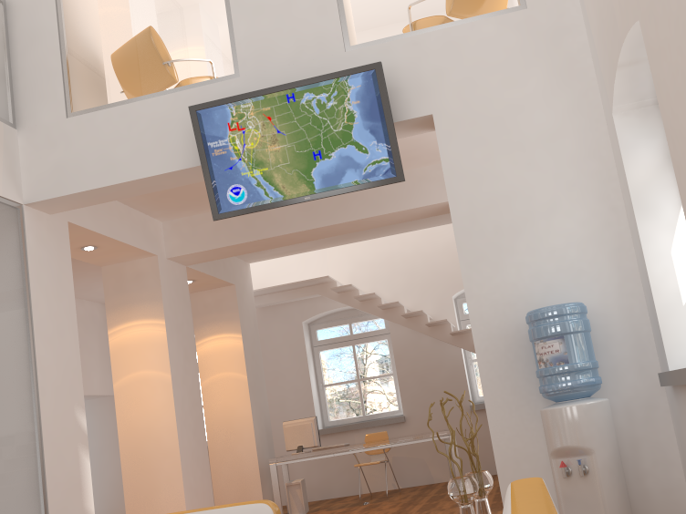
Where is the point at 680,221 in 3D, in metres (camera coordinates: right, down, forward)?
(2.03, -0.21, 4.81)

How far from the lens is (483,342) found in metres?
5.26

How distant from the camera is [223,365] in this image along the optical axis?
408 inches

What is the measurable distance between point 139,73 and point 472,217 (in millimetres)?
2775

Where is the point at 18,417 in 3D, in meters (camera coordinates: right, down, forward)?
(-2.24, 1.12, 5.67)

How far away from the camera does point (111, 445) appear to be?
40.1 ft

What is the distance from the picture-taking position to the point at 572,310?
4763 mm

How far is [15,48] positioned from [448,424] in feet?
14.5

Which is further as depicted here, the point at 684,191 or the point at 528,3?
the point at 528,3

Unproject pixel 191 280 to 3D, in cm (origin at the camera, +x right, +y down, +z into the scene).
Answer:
(-182, 28, 981)

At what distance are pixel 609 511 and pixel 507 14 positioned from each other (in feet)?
11.0

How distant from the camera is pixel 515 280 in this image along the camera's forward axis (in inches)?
208

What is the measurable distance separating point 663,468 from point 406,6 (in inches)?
141

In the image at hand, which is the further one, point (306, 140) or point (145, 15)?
point (145, 15)

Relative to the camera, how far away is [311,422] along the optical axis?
32.8 feet

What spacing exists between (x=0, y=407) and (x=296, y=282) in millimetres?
5939

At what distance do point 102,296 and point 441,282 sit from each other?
4.96 metres

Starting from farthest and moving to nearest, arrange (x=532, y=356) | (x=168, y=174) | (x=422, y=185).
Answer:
(x=422, y=185) → (x=168, y=174) → (x=532, y=356)

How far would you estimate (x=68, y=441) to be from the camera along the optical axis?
20.2ft

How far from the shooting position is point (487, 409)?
518 centimetres

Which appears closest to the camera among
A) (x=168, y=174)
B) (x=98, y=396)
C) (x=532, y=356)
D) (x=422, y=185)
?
(x=532, y=356)

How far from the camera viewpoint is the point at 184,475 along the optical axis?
314 inches

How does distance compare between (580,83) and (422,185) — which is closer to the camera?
(580,83)
